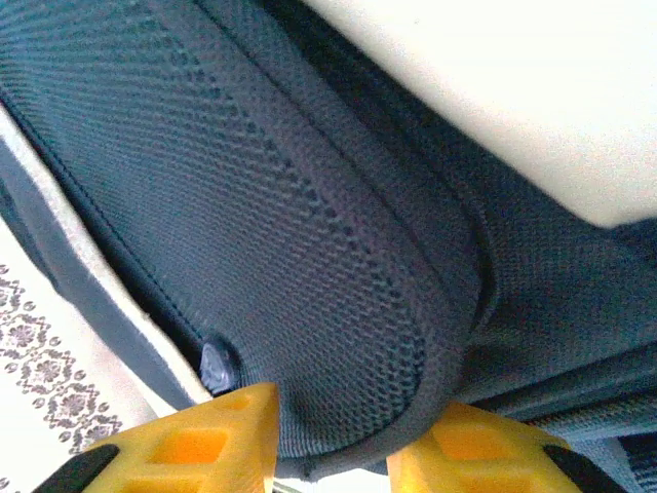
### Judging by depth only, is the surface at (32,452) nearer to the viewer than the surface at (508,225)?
no

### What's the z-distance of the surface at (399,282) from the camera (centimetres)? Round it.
6 centimeters

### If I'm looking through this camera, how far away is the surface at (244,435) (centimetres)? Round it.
7 centimeters

